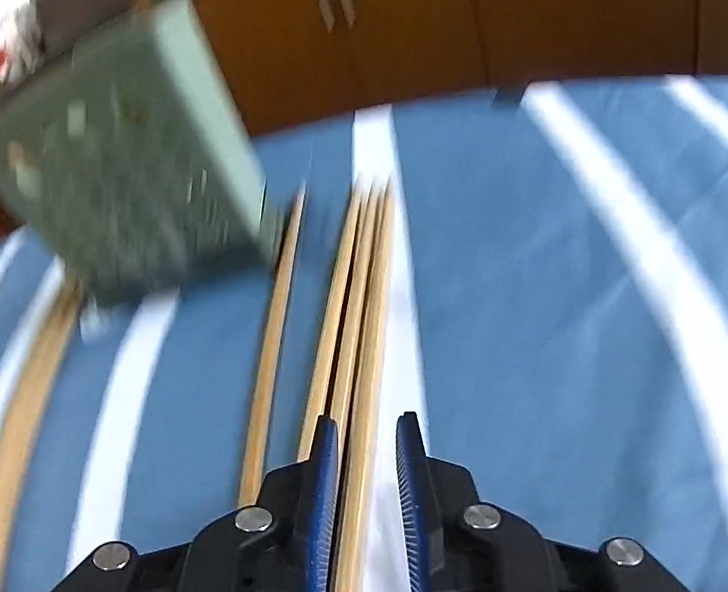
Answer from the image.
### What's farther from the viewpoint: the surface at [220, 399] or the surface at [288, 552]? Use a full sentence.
Checking the surface at [220, 399] against the surface at [288, 552], the farther from the camera turns out to be the surface at [220, 399].

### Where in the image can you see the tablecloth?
[558, 305]

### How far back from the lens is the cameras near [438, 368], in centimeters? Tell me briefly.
I can't spot any cameras.

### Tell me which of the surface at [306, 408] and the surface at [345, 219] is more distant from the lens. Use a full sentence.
Measured from the camera, the farther of the surface at [306, 408] and the surface at [345, 219] is the surface at [345, 219].

